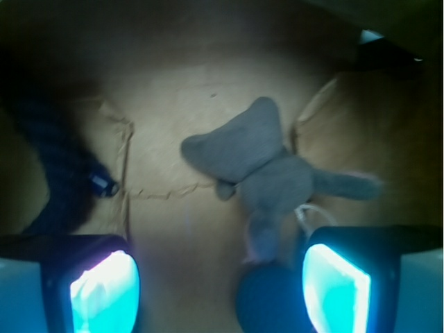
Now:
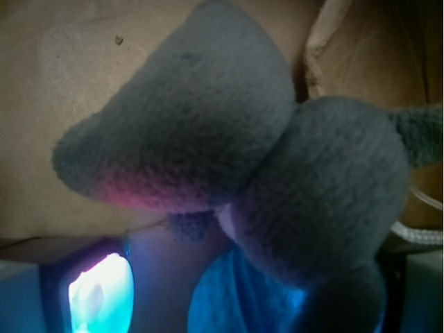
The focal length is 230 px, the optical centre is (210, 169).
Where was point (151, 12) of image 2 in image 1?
[230, 85]
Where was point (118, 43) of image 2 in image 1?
[212, 97]
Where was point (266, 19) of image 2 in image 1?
[284, 98]
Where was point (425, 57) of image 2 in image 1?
[378, 130]
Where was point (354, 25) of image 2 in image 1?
[332, 107]
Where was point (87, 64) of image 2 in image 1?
[197, 104]
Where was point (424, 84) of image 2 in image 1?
[373, 145]
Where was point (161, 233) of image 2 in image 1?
[211, 187]
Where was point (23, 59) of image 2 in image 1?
[169, 95]
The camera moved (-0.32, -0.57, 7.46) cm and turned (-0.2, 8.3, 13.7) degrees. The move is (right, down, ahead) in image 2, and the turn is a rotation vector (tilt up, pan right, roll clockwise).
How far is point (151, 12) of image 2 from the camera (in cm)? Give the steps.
Same point in image 1: (230, 85)
Lens distortion: too large to triangulate
Depth by eye ≈ 6.2 cm
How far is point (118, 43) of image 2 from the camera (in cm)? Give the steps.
Same point in image 1: (212, 97)
Lens distortion: too large to triangulate
Depth by eye ≈ 6.1 cm
